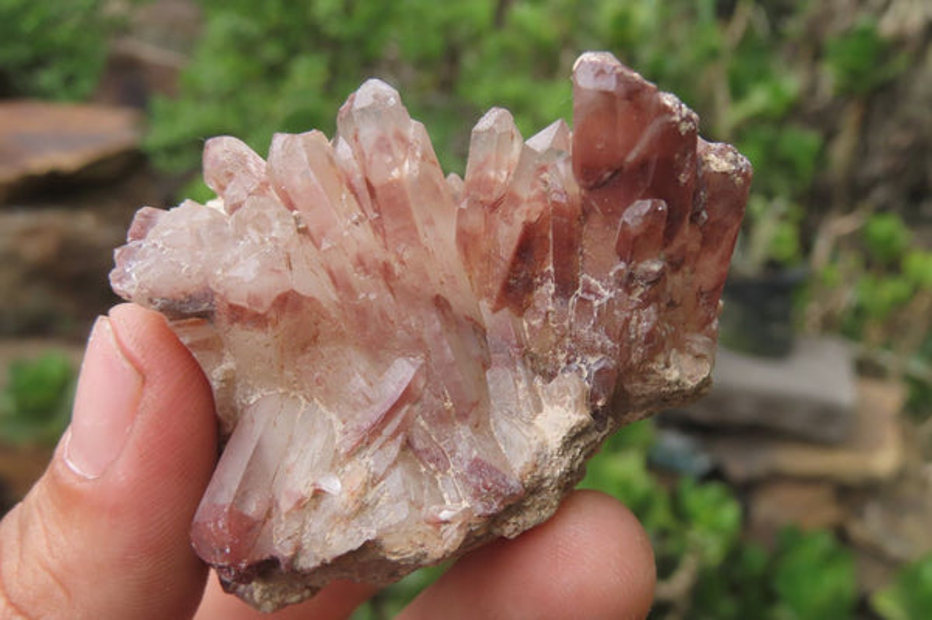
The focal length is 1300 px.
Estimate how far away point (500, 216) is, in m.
0.123
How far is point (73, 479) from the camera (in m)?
0.121
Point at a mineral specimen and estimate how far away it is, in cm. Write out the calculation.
Position in the image: (432, 323)
Opposite edges: (194, 519), (744, 160)
Apparent size = √((744 - 194)² + (519 - 160)²) = 657 px
Physical size ≈ 6.2 cm
Distance = focal length × physical size / apparent size = 1300 × 6.2 / 657 = 12.3 cm
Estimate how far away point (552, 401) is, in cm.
12.4
